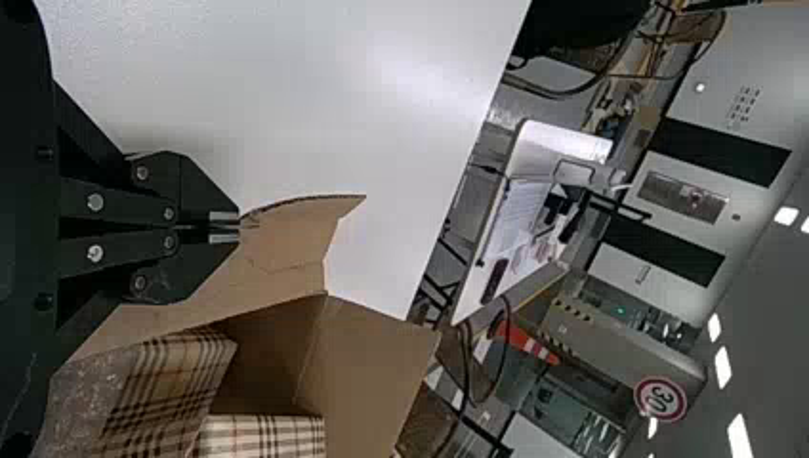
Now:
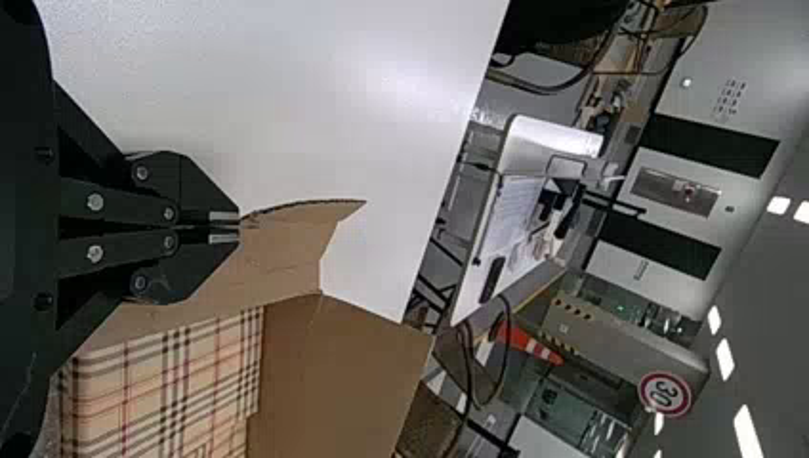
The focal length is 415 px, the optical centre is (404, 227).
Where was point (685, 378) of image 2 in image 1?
[682, 385]
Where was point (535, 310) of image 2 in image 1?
[534, 309]
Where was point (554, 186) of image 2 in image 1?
[560, 190]
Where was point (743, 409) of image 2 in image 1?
[737, 418]
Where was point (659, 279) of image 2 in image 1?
[660, 284]
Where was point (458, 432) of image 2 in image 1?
[453, 428]
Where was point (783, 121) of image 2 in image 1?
[797, 130]
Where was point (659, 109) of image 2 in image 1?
[670, 114]
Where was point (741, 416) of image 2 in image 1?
[735, 425]
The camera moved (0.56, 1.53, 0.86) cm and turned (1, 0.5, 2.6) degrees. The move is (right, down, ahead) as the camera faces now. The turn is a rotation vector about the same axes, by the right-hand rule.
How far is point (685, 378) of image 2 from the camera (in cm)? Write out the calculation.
In image 1: (682, 385)
Lens distortion: small
With the camera's turn undone = (682, 385) rotated by (-1, -0.5, -2.6) degrees = (686, 380)
Disparity in y = 380 − 378 = 2 px, too small to triangulate
Estimated depth ≈ 663.2 cm
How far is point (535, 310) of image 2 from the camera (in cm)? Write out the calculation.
In image 1: (534, 309)
Lens distortion: small
With the camera's turn undone = (534, 309) rotated by (-1, -0.5, -2.6) degrees = (534, 310)
Disparity in x = 534 − 535 = -1 px, too small to triangulate
Estimated depth ≈ 789.3 cm
